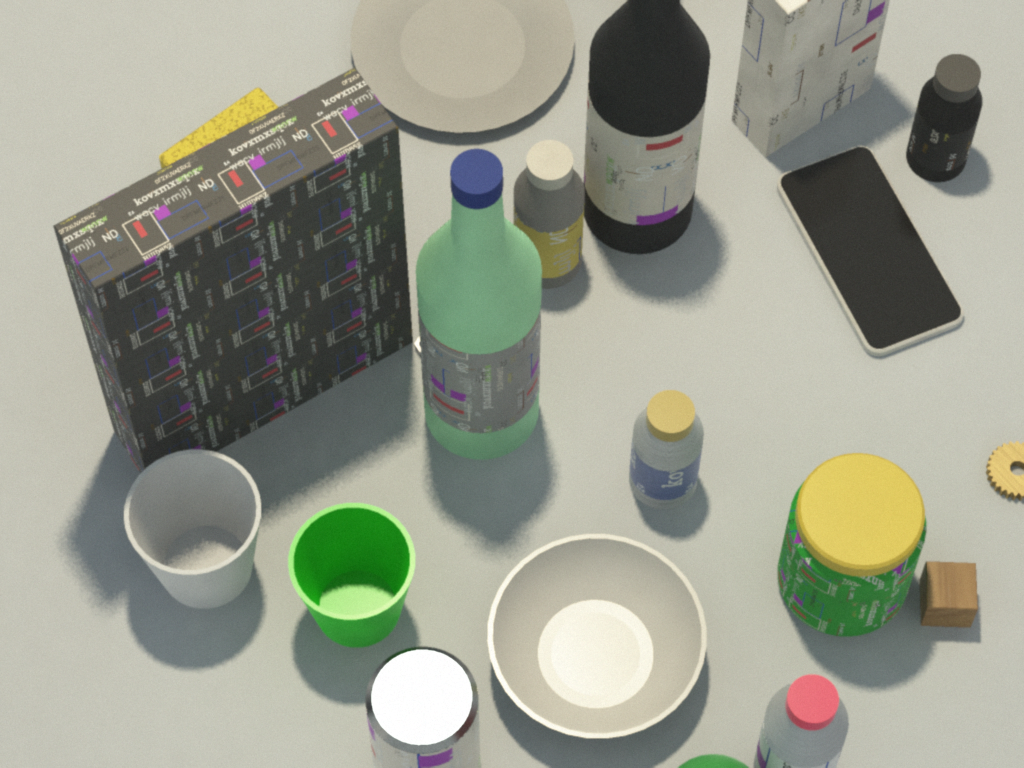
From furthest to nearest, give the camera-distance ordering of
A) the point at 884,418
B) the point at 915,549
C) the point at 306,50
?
the point at 306,50
the point at 884,418
the point at 915,549

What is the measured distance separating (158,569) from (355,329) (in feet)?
0.694

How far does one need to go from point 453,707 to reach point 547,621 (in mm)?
165

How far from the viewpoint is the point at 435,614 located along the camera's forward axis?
1747mm

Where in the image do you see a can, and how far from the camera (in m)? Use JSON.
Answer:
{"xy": [423, 711], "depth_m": 1.588}

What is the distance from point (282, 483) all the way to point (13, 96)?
360 millimetres

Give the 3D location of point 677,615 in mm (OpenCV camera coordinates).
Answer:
(104, 146, 1725)

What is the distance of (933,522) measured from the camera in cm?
177.6

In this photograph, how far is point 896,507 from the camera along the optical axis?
65.40 inches

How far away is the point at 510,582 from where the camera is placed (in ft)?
5.635

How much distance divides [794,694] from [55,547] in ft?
1.632

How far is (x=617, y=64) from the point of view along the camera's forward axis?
169.0 centimetres

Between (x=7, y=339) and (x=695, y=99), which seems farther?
(x=7, y=339)

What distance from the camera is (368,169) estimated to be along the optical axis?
1.614 m

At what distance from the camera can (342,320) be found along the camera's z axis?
1.750 m

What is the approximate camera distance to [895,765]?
1.701 meters

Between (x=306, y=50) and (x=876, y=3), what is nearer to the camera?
(x=876, y=3)

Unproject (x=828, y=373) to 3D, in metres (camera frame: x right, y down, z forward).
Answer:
(0.211, -0.007, 1.825)
